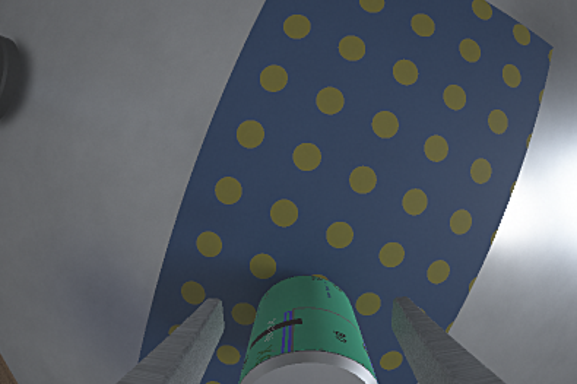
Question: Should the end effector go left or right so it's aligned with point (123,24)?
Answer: left

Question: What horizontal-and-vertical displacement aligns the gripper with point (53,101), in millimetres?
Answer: left: 219 millimetres / up: 120 millimetres

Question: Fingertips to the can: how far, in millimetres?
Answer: about 30 millimetres

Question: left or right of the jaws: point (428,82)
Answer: right

